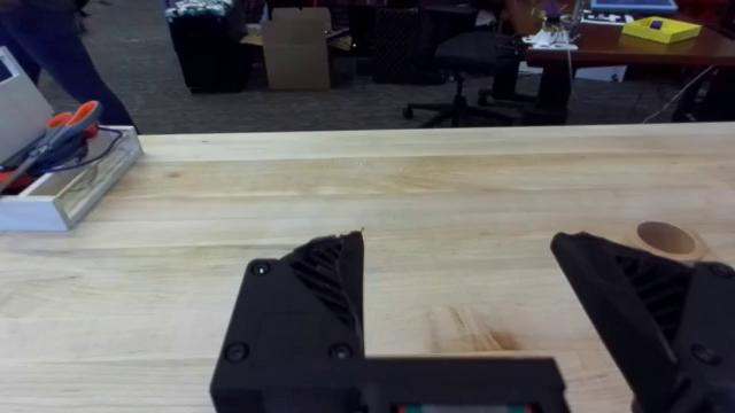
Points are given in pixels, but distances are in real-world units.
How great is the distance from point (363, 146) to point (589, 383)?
1.365 ft

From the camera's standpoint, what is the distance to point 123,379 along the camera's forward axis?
0.324m

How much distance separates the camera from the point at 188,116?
2847 mm

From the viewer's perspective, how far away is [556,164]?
1.859 ft

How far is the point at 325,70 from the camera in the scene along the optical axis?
306.8 centimetres

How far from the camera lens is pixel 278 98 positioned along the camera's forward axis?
306.8 cm

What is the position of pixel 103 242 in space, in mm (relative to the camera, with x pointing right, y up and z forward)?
(-282, -35, 453)

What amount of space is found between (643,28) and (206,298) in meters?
1.623

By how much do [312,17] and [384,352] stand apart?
295.8 centimetres

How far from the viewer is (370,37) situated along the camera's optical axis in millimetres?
3321

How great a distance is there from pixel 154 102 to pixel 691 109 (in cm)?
342.8

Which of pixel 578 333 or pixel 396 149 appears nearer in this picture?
pixel 578 333

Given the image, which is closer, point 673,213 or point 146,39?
point 673,213

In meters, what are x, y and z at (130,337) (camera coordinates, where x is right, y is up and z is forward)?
(-0.198, -0.108, 0.354)

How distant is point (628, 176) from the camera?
0.542m

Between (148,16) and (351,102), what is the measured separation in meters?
3.678

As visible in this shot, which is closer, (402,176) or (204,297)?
(204,297)

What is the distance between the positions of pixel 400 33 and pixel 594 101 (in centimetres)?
137.2

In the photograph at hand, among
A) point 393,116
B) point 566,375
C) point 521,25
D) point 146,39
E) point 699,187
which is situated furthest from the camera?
point 146,39

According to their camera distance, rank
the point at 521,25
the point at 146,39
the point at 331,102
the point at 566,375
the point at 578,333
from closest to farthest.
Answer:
the point at 566,375 → the point at 578,333 → the point at 521,25 → the point at 331,102 → the point at 146,39

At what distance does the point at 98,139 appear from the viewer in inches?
22.11

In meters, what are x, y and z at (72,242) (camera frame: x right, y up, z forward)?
(-0.317, -0.035, 0.454)

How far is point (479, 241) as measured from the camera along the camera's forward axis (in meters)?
0.444
